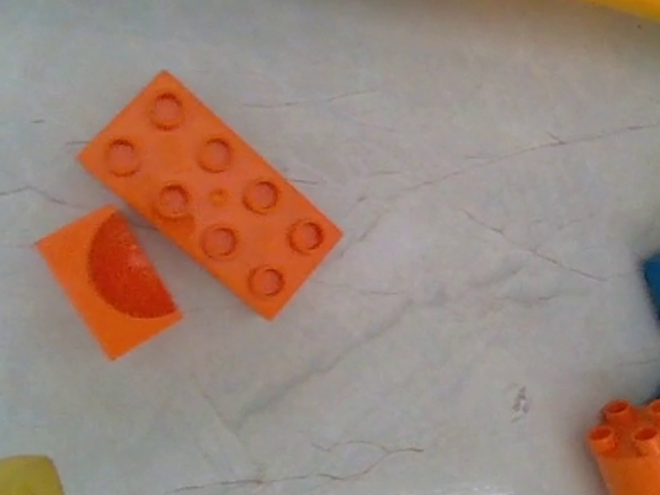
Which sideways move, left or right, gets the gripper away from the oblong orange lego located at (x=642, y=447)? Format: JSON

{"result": "left"}

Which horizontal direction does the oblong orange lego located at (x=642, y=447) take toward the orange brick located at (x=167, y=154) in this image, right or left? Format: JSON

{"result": "left"}

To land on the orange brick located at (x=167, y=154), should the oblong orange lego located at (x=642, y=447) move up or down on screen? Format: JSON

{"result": "up"}

